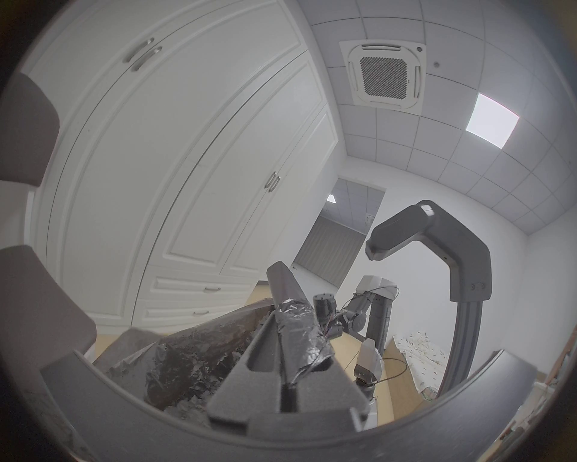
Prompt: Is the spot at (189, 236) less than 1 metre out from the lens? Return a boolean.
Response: True

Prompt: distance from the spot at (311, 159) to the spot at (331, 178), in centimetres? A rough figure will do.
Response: About 187 centimetres

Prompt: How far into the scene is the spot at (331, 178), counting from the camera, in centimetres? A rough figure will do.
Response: About 273 centimetres

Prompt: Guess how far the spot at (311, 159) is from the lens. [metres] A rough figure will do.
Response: About 1.04 metres

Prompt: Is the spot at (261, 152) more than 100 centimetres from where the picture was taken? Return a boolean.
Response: False

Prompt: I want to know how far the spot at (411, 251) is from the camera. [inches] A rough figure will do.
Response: About 74 inches

